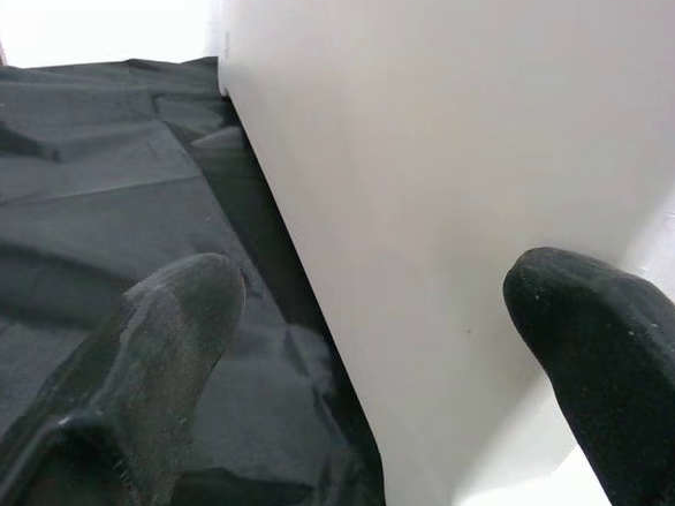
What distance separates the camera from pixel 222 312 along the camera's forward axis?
90 mm

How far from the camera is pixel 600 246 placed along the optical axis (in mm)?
89

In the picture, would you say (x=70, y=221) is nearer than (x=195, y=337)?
No

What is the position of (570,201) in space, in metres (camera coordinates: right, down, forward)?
(0.047, -0.011, 0.095)

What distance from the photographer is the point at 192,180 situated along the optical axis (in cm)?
35.9

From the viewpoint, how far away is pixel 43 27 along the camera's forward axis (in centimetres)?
43.3

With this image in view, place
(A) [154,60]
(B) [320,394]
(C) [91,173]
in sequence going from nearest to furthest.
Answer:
(B) [320,394], (C) [91,173], (A) [154,60]

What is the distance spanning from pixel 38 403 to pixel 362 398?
185mm

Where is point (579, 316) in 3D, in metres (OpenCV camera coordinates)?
(0.039, 0.010, 0.075)

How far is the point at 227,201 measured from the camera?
348mm

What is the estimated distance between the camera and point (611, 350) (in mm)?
68

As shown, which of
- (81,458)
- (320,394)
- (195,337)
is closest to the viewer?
(81,458)

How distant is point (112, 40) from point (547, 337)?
516 mm

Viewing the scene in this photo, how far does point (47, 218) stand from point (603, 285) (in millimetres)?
335

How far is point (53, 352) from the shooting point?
0.771 ft

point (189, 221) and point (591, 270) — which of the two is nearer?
point (591, 270)

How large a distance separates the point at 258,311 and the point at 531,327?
206 millimetres

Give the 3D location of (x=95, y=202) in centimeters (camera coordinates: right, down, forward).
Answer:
(-17.2, -3.6, 32.9)

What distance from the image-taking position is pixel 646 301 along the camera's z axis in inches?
2.67

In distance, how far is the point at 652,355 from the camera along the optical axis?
0.062 meters

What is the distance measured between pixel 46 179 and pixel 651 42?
1.198ft

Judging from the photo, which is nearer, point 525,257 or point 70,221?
point 525,257
